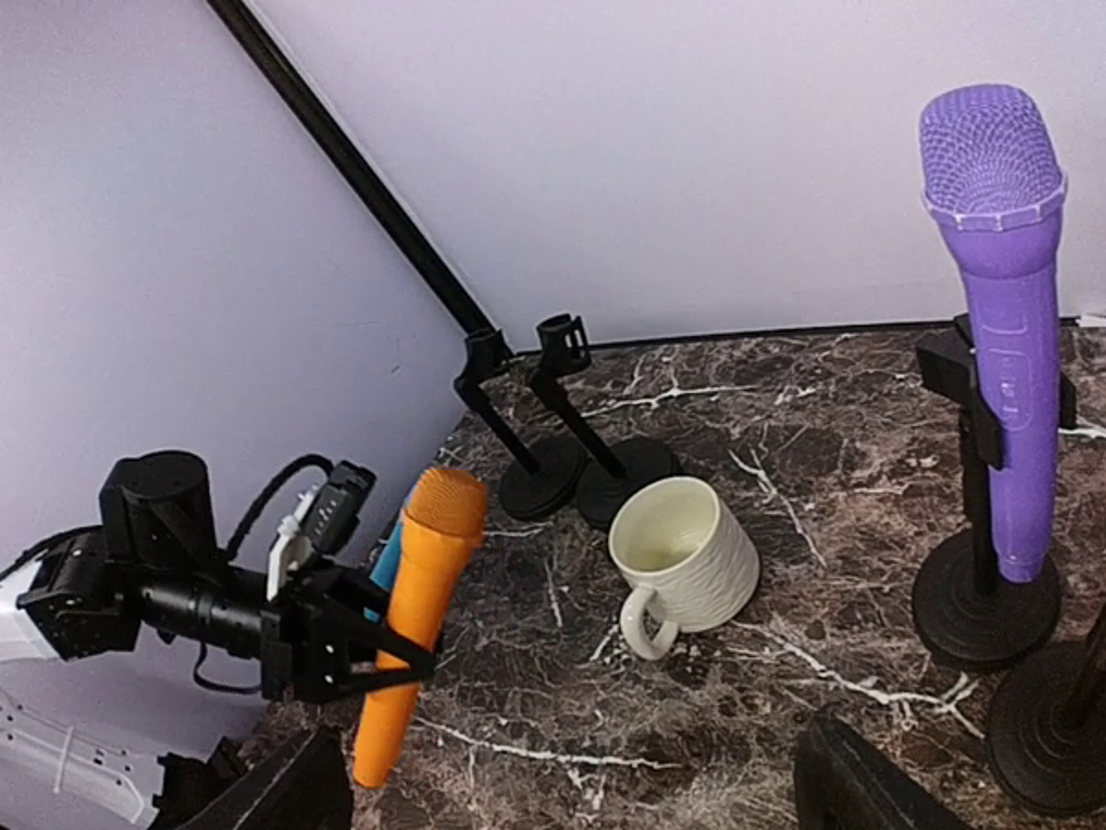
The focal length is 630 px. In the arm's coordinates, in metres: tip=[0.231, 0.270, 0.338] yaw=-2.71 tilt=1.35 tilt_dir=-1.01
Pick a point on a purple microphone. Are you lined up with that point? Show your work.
Purple microphone: pixel (994, 193)
Where the gripper would land, going straight down: below the image
Error right in the image ~ 0.135 m
Error up in the image ~ 0.117 m
Image right, in the arm's axes = (cos(yaw), sin(yaw)) = (cos(-2.71), sin(-2.71)) = (-0.908, -0.418)
Image up, in the arm's axes = (-sin(yaw), cos(yaw)) = (0.418, -0.908)
Move = error right * image right + error up * image up = 0.135 * (-0.908, -0.418) + 0.117 * (0.418, -0.908) = (-0.074, -0.163) m
Goal = tip + move = (0.231, 0.270) + (-0.074, -0.163) = (0.157, 0.107) m
Distance to move = sqrt((-0.074)**2 + (-0.163)**2) = 0.179 m
Lined up (within 0.02 m)? 0.179 >= 0.02, so no
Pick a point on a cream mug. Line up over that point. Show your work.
Cream mug: pixel (664, 522)
Where the gripper would land, going straight down: below the image
Error right in the image ~ -0.067 m
Error up in the image ~ 0.301 m
Image right, in the arm's axes = (cos(yaw), sin(yaw)) = (cos(-2.71), sin(-2.71)) = (-0.908, -0.418)
Image up, in the arm's axes = (-sin(yaw), cos(yaw)) = (0.418, -0.908)
Move = error right * image right + error up * image up = -0.067 * (-0.908, -0.418) + 0.301 * (0.418, -0.908) = (0.187, -0.245) m
Goal = tip + move = (0.231, 0.270) + (0.187, -0.245) = (0.418, 0.025) m
Distance to move = sqrt(0.187**2 + (-0.245)**2) = 0.308 m
Lined up before moving (within 0.02 m)? 0.308 >= 0.02, so no
